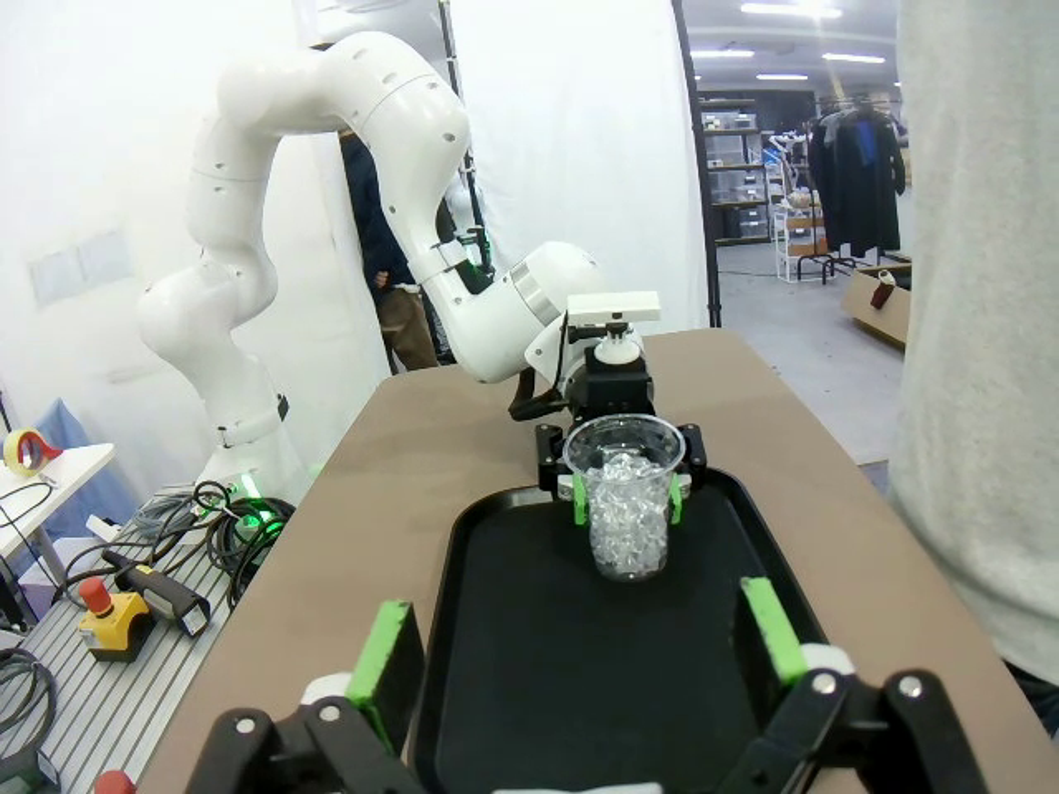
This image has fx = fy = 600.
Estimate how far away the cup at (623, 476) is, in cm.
44.4
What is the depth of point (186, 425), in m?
2.060
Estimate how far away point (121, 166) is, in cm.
165.4
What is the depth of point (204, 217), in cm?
68.8
